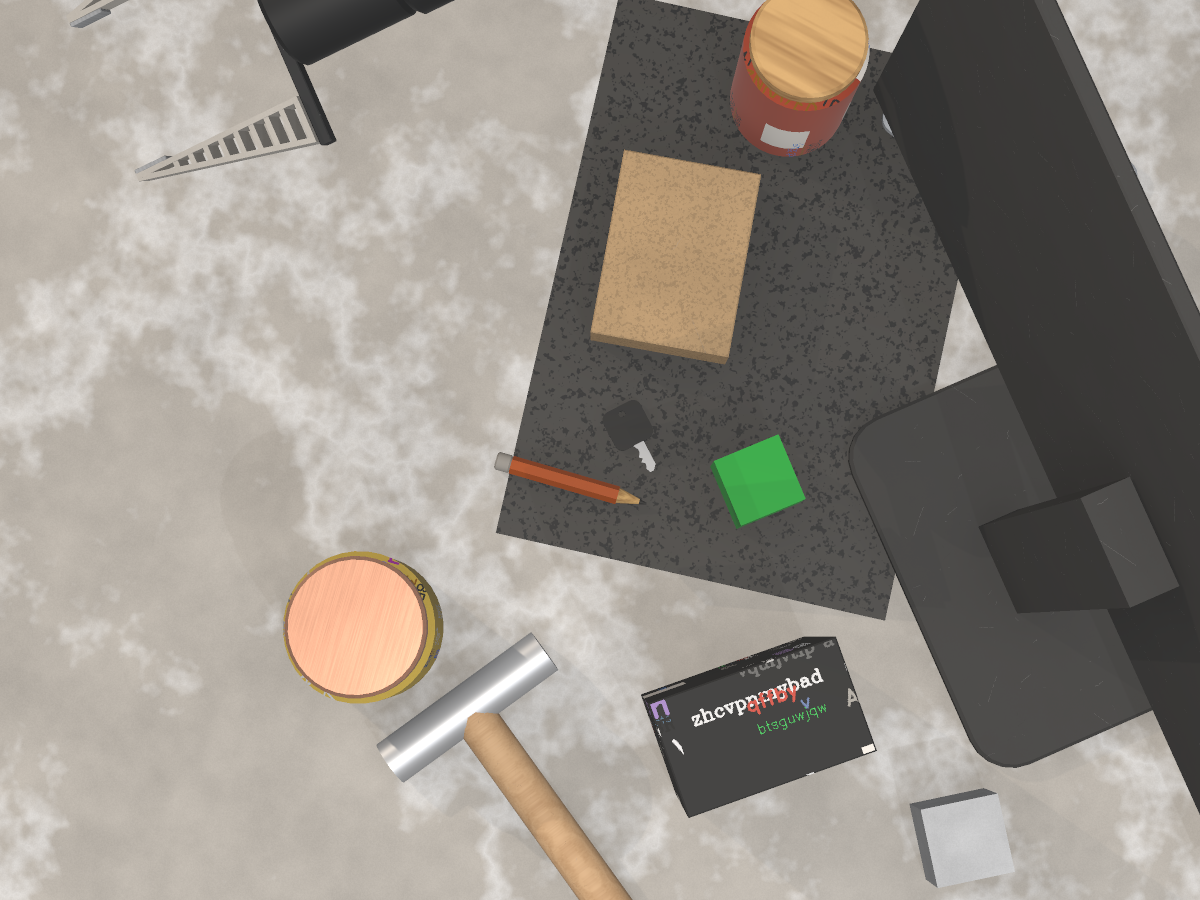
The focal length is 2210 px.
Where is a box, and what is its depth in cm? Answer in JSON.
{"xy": [758, 723], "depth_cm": 111.9}
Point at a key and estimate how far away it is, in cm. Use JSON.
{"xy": [630, 430], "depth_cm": 129.8}
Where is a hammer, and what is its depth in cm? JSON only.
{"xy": [506, 761], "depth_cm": 126.0}
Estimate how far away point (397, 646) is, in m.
1.195
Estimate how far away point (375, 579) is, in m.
1.198
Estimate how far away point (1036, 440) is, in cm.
117.6
